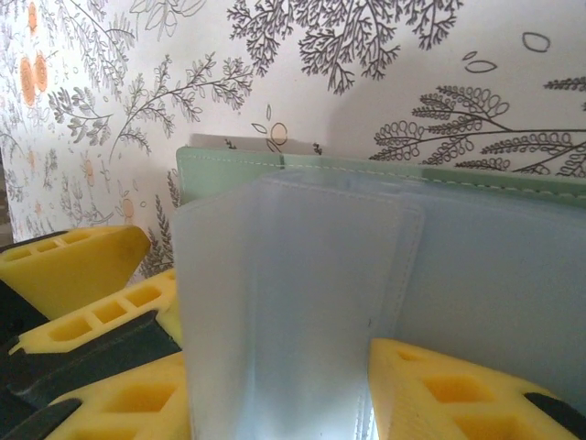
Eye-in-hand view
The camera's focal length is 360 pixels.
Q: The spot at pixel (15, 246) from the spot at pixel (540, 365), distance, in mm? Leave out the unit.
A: 203
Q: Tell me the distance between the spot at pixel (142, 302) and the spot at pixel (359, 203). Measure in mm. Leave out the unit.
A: 84
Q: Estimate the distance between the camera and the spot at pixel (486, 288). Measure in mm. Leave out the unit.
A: 79
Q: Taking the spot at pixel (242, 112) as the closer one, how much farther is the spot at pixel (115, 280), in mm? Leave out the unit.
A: 50
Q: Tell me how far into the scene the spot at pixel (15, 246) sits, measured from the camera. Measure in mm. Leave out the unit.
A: 163
